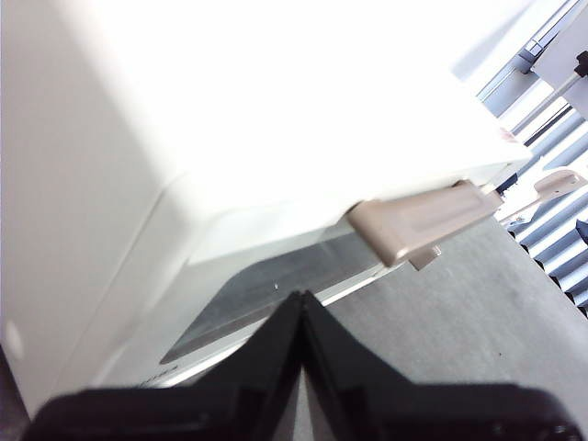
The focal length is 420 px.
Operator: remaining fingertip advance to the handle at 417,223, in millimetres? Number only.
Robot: 68
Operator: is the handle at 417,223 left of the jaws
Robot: no
